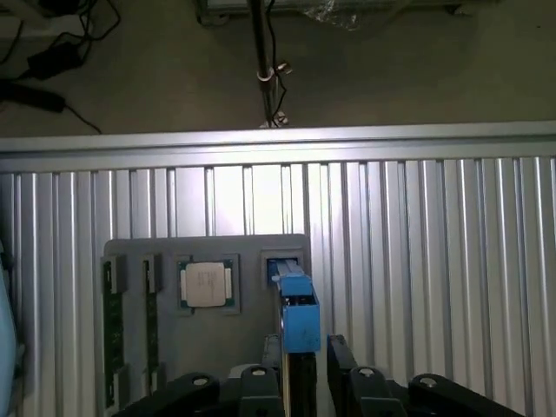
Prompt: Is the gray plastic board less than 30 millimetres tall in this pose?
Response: yes

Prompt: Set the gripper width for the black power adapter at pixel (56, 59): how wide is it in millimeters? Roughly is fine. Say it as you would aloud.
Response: ninety-two millimetres

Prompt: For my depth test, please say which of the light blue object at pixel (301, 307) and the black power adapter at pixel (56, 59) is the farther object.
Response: the black power adapter

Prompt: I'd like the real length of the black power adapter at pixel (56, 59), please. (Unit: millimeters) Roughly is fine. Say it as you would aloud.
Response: one hundred ninety-two millimetres

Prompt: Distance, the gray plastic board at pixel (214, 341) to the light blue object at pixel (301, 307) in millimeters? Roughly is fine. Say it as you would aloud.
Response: one hundred eighty-one millimetres

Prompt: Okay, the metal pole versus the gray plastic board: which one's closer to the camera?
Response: the gray plastic board

